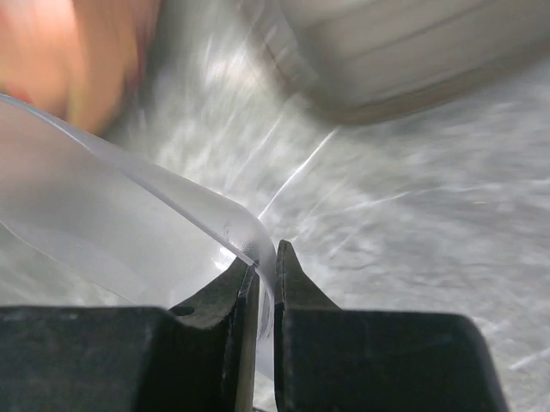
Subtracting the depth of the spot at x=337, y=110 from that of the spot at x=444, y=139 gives 0.061 meters.
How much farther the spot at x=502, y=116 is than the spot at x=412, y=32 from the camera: 0.071 meters.
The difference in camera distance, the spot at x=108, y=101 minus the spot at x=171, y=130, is -0.049 meters.
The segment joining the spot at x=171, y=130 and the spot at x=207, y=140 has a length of 0.035 meters.
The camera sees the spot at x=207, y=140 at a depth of 0.305 meters.
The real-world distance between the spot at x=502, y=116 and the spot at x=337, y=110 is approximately 0.154 meters.
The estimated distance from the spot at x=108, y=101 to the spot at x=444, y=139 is 0.272 meters.
